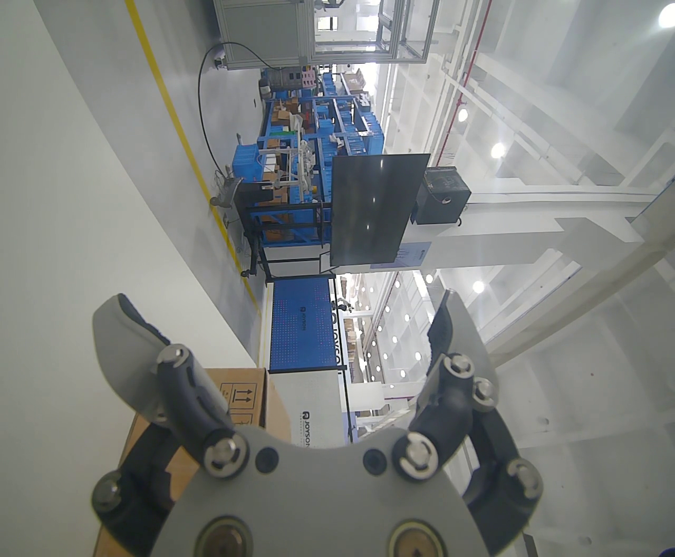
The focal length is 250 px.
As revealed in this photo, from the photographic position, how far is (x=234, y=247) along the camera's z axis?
2607 millimetres

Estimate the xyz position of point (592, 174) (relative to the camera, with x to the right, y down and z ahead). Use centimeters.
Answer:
(394.2, -157.8, 336.3)

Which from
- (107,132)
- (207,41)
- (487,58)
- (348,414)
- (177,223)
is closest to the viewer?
(107,132)

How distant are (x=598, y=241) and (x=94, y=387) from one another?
17.066 ft

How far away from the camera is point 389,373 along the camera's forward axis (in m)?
5.961

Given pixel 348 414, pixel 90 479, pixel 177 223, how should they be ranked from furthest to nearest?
1. pixel 348 414
2. pixel 177 223
3. pixel 90 479

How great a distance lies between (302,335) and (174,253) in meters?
3.193

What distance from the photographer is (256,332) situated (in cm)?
331.7

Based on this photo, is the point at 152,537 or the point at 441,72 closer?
the point at 152,537

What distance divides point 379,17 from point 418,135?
3.141 meters

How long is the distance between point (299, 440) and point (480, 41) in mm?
6760

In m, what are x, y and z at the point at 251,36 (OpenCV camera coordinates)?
(-0.638, -2.217, 2.139)

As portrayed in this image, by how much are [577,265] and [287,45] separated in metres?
4.786

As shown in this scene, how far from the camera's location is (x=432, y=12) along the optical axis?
205.9 centimetres

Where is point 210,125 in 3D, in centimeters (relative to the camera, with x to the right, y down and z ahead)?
(-97.6, -136.7, 213.2)

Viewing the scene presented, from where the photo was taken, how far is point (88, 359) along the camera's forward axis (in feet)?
0.801

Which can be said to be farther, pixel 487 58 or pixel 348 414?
pixel 487 58

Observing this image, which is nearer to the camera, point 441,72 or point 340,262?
point 340,262

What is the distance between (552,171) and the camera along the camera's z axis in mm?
3572

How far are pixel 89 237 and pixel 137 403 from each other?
0.892 feet

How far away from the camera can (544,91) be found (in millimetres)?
3457

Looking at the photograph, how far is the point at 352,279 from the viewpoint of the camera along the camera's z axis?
5860 millimetres

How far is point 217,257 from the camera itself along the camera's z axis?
2172 millimetres
